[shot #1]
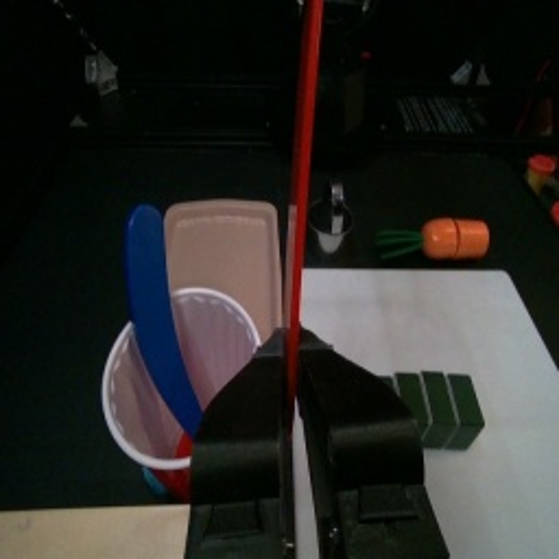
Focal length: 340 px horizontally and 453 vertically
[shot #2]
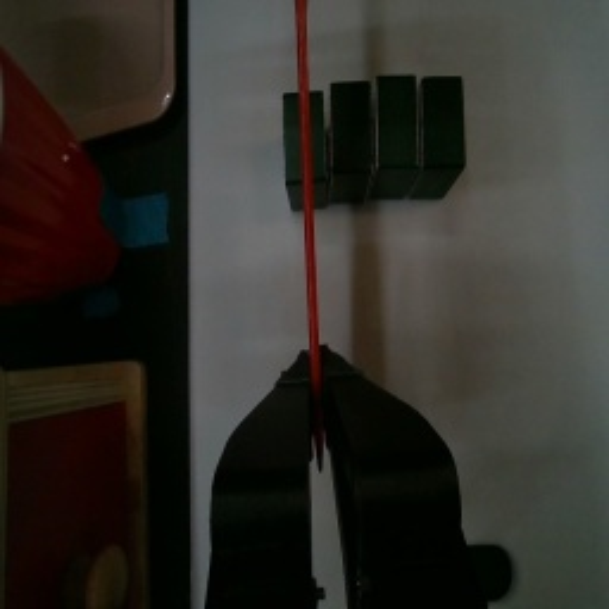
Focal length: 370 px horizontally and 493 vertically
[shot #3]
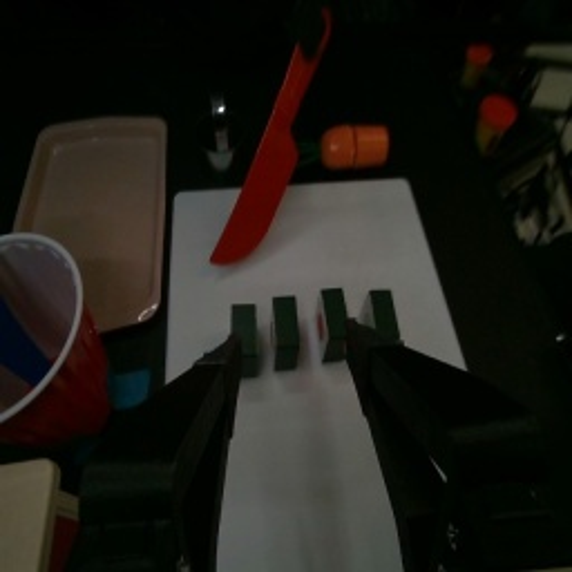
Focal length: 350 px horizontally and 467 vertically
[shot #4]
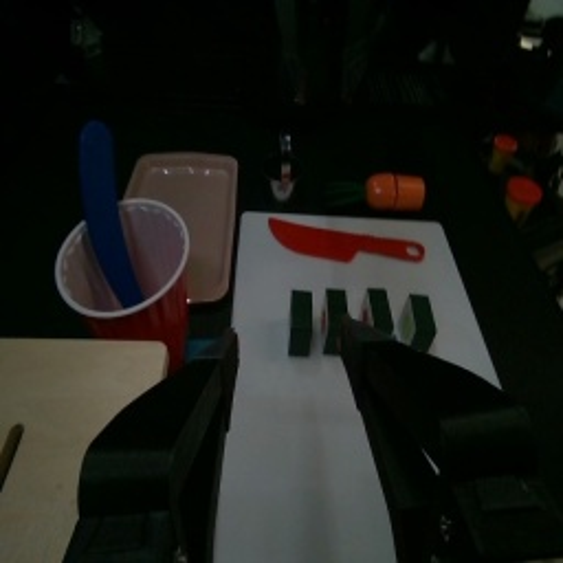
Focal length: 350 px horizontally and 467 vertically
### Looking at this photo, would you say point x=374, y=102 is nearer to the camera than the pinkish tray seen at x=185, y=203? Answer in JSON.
{"estimate": false}

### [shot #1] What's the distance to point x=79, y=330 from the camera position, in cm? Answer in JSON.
{"estimate_cm": 35.4}

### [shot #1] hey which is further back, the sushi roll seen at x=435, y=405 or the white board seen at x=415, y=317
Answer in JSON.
{"estimate": "white board"}

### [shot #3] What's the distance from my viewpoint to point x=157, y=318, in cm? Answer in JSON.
{"estimate_cm": 31.6}

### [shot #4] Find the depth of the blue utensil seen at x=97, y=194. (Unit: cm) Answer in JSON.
{"estimate_cm": 26.4}

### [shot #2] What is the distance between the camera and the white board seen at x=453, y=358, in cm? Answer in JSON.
{"estimate_cm": 20.6}

